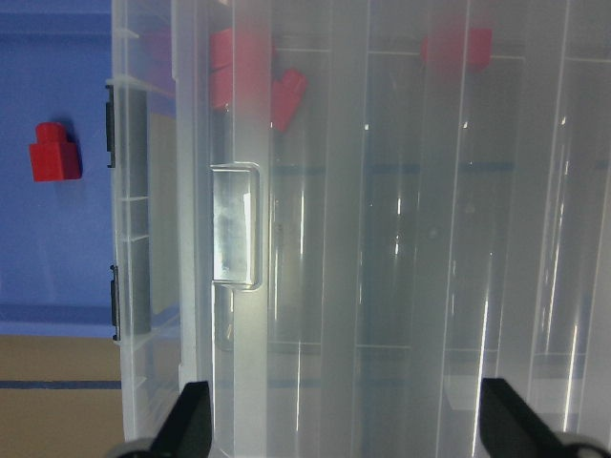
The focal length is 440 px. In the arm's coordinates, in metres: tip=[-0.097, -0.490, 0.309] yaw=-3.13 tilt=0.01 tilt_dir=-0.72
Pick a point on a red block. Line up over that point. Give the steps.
Red block: at (53, 156)
Going straight down, the gripper lands at: (324, 253)
Error right in the image ~ -0.263 m
Error up in the image ~ 0.105 m
Image right, in the arm's axes = (cos(yaw), sin(yaw)) = (cos(-3.13), sin(-3.13)) = (-1.000, -0.012)
Image up, in the arm's axes = (-sin(yaw), cos(yaw)) = (0.012, -1.000)
Move = error right * image right + error up * image up = -0.263 * (-1.000, -0.012) + 0.105 * (0.012, -1.000) = (0.264, -0.102) m
New position = tip + move = (-0.097, -0.490) + (0.264, -0.102) = (0.167, -0.592) m
Distance to move = sqrt(0.264**2 + (-0.102)**2) = 0.283 m
Lined up before moving (within 0.02 m)? 0.283 >= 0.02, so no
